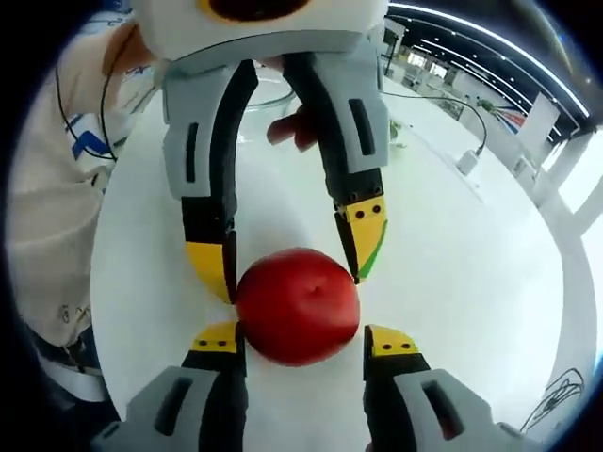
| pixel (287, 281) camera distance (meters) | 0.096 |
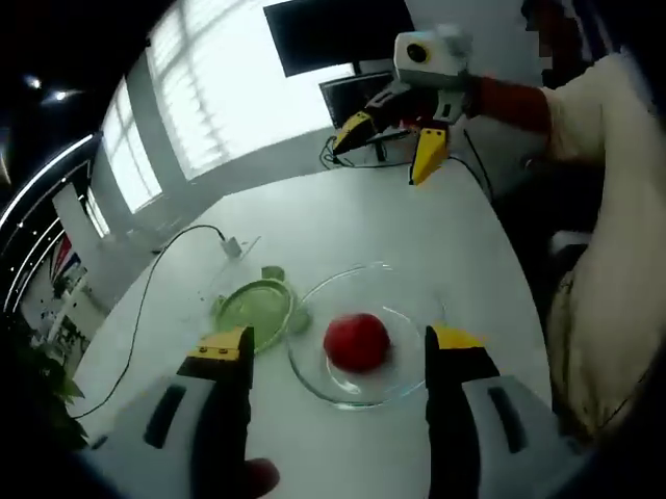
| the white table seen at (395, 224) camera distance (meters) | 0.434 |
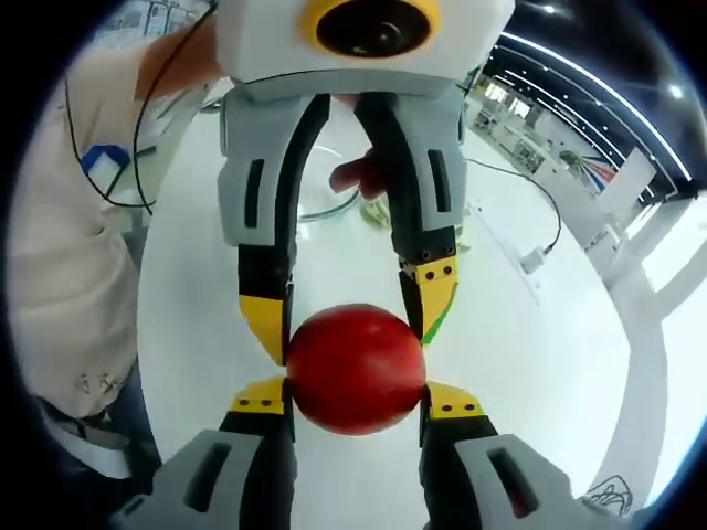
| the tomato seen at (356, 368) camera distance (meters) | 0.093 |
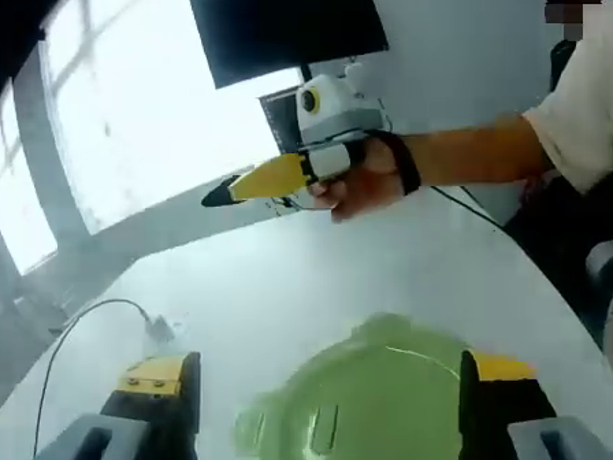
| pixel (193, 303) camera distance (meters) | 0.551 |
